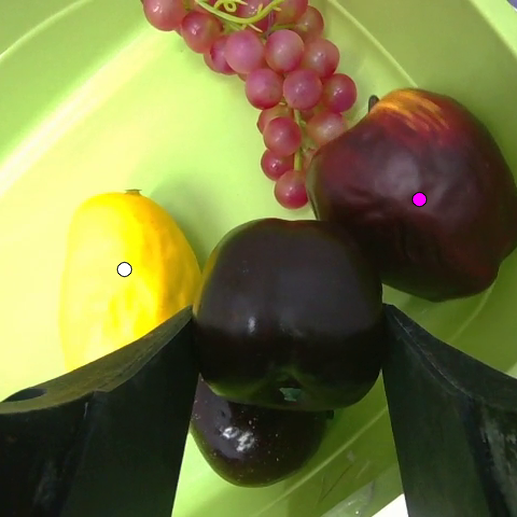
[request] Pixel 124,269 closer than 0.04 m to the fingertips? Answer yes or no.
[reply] no
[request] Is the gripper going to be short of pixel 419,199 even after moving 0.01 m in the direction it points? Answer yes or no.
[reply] yes
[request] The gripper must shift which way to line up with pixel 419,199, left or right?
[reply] right
